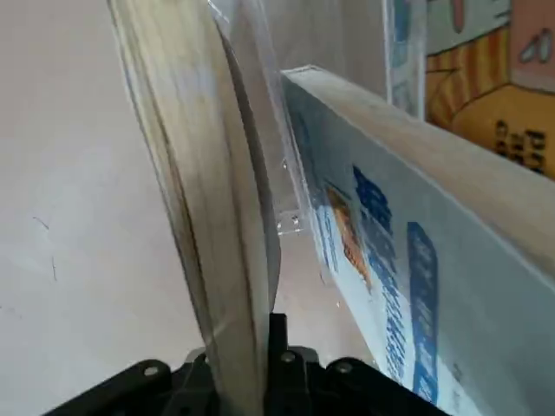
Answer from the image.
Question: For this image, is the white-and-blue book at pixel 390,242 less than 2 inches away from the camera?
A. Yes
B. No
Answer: B

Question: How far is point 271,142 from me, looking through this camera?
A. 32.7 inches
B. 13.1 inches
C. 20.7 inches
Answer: B

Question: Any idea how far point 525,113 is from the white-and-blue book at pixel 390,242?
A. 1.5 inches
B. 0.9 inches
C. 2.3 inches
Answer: C

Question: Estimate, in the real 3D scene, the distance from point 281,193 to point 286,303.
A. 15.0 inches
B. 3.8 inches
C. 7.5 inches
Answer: C

